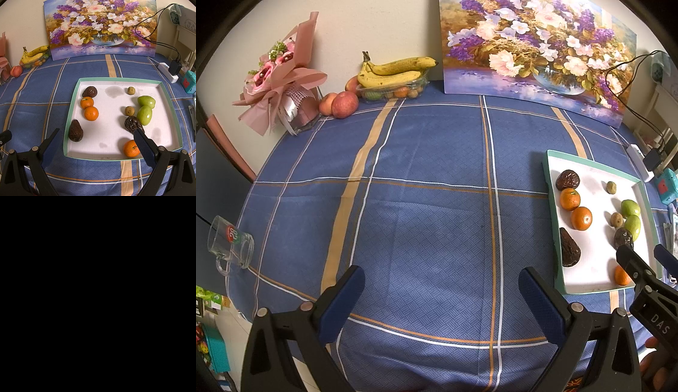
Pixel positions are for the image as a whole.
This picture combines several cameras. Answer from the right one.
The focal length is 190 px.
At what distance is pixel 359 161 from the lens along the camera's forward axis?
307 millimetres

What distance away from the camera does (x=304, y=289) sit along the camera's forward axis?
0.677 ft

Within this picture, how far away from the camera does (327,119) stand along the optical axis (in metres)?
0.41

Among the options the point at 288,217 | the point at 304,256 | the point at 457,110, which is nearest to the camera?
the point at 304,256

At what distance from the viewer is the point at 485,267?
0.21 m

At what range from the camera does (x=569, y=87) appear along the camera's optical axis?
1.026ft

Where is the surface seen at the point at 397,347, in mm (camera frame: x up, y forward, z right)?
(-161, 173, -50)

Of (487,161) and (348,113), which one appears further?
(348,113)

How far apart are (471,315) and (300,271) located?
0.26 m

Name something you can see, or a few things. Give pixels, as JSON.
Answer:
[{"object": "tray", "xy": [594, 280]}, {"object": "wrapped pink bouquet", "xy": [280, 81]}, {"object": "glass mug", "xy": [231, 246]}]

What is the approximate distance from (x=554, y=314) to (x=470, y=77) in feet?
1.56

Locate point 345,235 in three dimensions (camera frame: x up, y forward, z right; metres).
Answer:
(-0.034, 0.244, -0.137)

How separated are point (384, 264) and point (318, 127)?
43.5 centimetres

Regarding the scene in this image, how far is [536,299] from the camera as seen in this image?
0.08 meters

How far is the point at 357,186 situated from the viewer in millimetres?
282

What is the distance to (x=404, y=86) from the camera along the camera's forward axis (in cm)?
36.9

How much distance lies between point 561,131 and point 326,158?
1.678ft

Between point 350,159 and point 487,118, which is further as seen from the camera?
point 487,118
